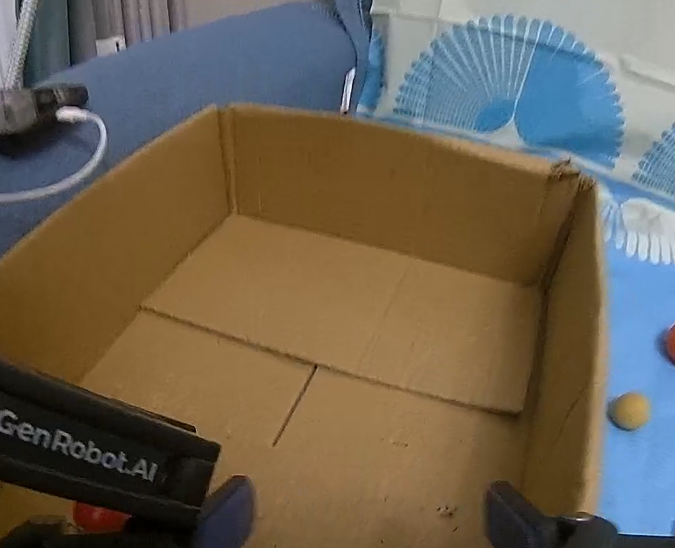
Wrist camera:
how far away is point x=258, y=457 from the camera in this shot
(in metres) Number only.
0.274
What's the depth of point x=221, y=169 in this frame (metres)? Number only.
0.426
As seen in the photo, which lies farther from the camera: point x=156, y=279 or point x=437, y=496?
point x=156, y=279
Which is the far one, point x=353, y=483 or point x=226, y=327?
point x=226, y=327
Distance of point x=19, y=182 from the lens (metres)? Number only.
0.276
